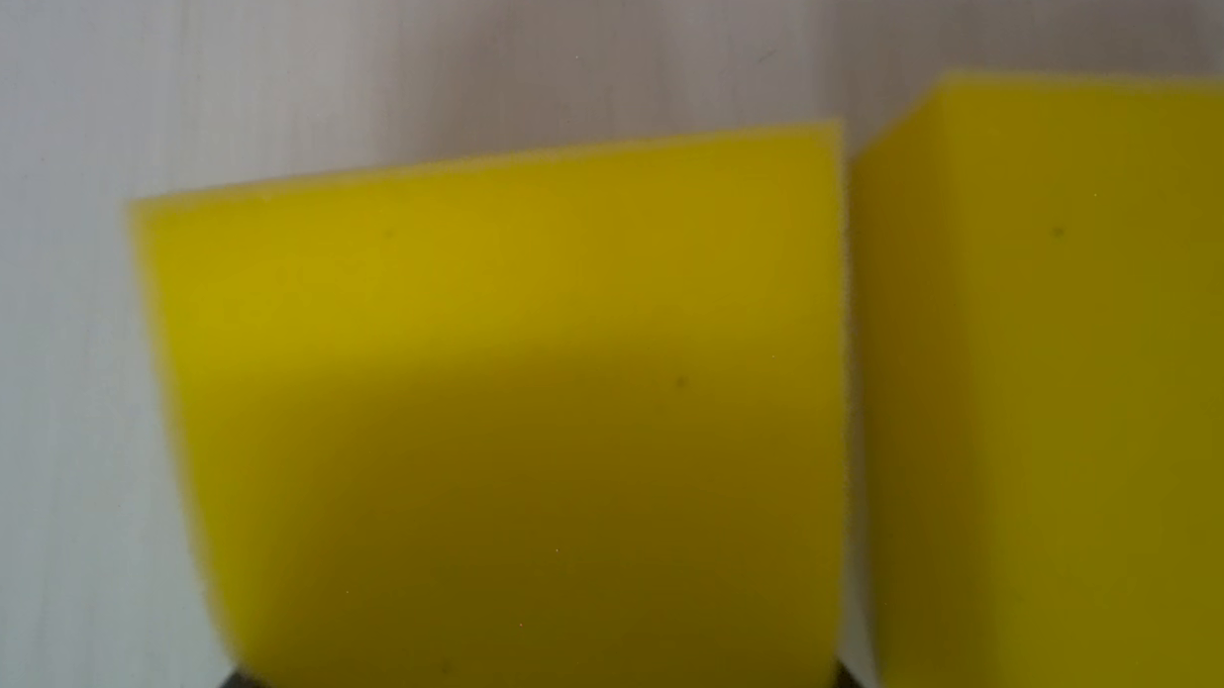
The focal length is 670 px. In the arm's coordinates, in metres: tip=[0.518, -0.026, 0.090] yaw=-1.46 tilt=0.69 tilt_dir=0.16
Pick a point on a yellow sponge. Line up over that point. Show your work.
Yellow sponge: pixel (1186, 379)
Going straight down, the gripper lands at: (547, 593)
Offset right in the image: about 0.083 m
Offset up in the image: about 0.033 m
Image right, in the arm's axes = (cos(yaw), sin(yaw)) = (cos(-1.46), sin(-1.46)) = (0.111, -0.994)
Image up, in the arm's axes = (-sin(yaw), cos(yaw)) = (0.994, 0.111)
Move = offset right * image right + offset up * image up = 0.083 * (0.111, -0.994) + 0.033 * (0.994, 0.111) = (0.042, -0.079) m
Goal = tip + move = (0.518, -0.026) + (0.042, -0.079) = (0.560, -0.105) m
Length of the move = sqrt(0.042^2 + (-0.079)^2) = 0.089 m
Lined up before moving (within 0.02 m)? 0.089 >= 0.02, so no
